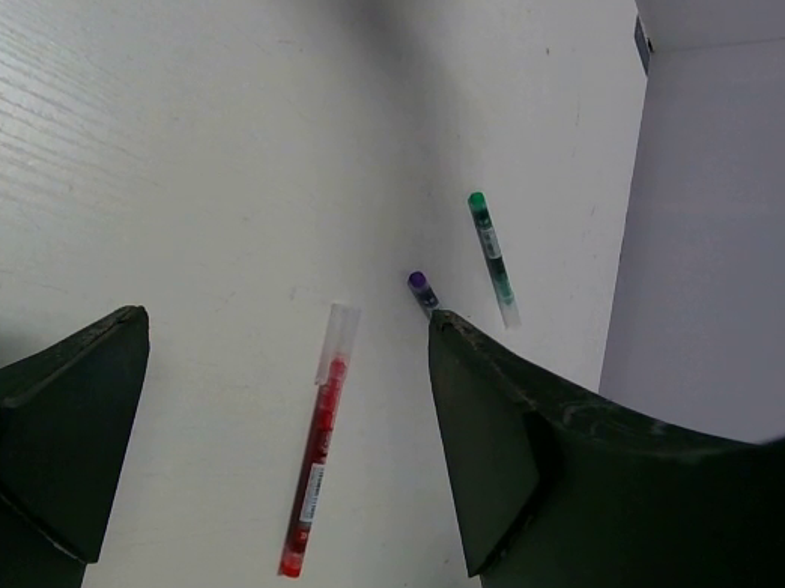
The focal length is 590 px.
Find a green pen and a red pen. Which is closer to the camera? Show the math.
Green pen: pixel (475, 203), depth ≈ 42.7 cm
Red pen: pixel (342, 325), depth ≈ 32.0 cm
Comparison: 32.0 < 42.7
Closer: red pen
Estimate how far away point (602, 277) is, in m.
0.729
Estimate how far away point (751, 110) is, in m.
0.787
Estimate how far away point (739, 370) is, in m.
0.722
